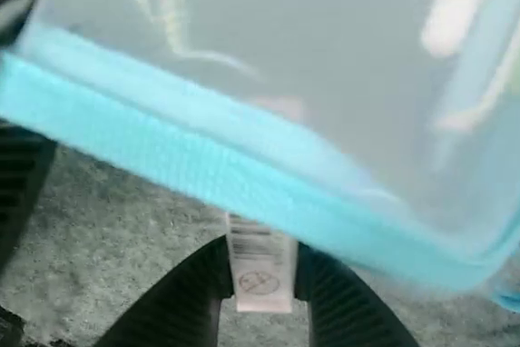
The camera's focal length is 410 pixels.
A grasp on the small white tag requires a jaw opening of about 1.8 cm.
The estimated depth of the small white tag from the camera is 11.4 cm.
